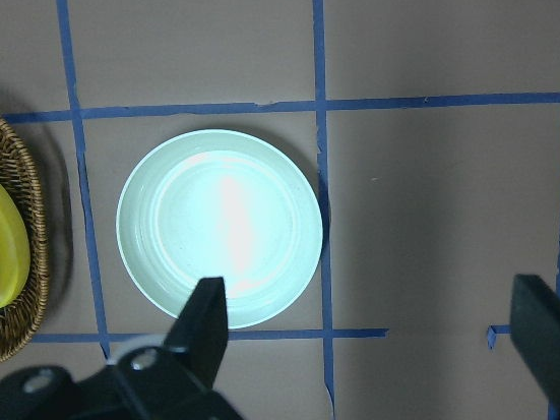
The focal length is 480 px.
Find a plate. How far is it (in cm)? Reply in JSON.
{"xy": [215, 203], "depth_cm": 46.6}
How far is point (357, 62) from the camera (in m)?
0.441
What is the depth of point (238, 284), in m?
0.480
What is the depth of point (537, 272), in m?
0.481
